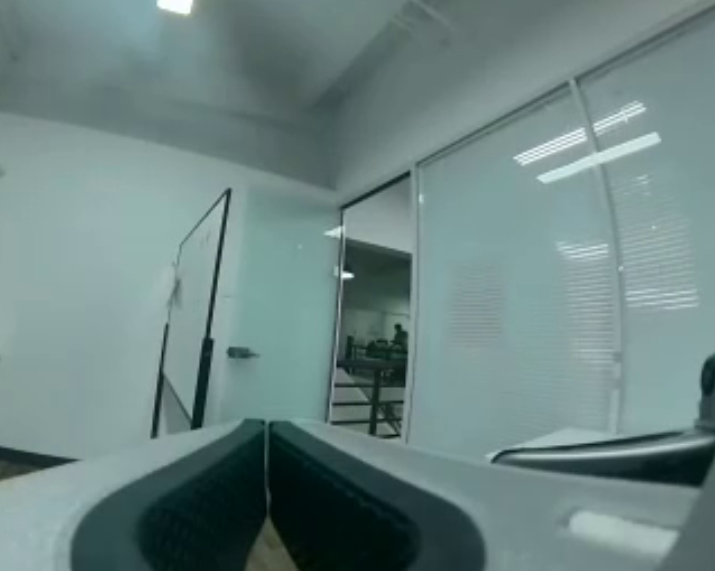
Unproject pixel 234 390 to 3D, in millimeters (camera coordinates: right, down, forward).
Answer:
(-887, 806, 2364)

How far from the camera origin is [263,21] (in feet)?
6.860

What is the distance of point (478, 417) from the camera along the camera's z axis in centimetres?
172.2

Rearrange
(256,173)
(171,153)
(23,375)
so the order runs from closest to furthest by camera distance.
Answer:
(23,375), (171,153), (256,173)

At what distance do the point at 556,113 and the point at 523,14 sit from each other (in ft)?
2.544

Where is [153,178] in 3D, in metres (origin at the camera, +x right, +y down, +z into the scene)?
(-1.495, -0.811, 2.136)

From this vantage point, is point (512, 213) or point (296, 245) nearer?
point (512, 213)

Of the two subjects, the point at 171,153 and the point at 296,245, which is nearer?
the point at 171,153

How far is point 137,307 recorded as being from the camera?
79.04 inches

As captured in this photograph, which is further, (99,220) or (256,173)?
(256,173)

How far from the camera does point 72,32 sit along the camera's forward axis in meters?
1.659

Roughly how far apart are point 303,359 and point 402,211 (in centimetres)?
166.4

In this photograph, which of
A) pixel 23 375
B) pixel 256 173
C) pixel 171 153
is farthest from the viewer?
pixel 256 173

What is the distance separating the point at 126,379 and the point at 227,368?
734 millimetres

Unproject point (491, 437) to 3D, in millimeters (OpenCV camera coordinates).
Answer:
(684, 745, 1643)

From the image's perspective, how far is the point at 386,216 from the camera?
3285 mm

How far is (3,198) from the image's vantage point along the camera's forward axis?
146.7 centimetres

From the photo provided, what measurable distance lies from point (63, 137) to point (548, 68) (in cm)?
322.0

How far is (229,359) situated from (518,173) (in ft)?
7.260

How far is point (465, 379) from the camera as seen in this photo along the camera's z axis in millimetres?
1824

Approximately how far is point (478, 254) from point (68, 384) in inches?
105.65

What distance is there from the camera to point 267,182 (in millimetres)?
2683

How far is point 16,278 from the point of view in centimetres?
151.9
